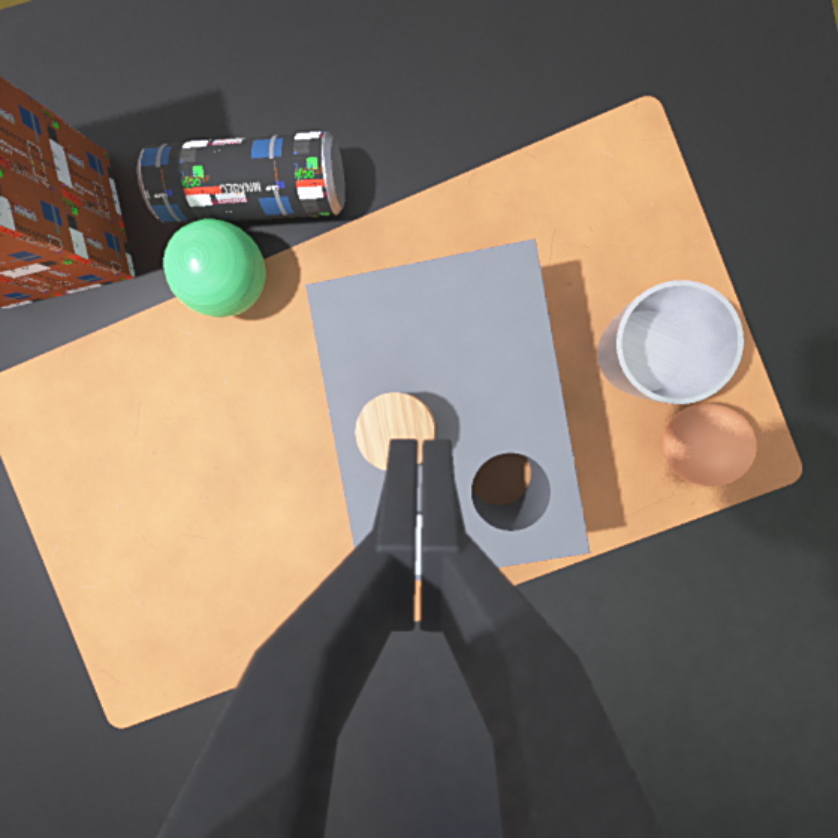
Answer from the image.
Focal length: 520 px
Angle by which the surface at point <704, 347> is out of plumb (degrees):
6
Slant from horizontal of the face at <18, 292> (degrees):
90
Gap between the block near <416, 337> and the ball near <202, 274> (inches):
1.8
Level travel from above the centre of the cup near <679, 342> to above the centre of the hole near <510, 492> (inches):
5.4
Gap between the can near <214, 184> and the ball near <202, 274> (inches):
0.2
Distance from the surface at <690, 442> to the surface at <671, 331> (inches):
3.4
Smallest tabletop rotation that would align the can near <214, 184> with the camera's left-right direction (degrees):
2
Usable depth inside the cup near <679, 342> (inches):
2.3
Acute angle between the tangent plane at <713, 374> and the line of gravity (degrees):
4
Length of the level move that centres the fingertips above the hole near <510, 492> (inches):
2.3
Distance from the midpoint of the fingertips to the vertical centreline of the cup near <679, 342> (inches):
6.1
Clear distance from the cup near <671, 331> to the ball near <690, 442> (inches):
0.4
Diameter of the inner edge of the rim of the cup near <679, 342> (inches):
2.7
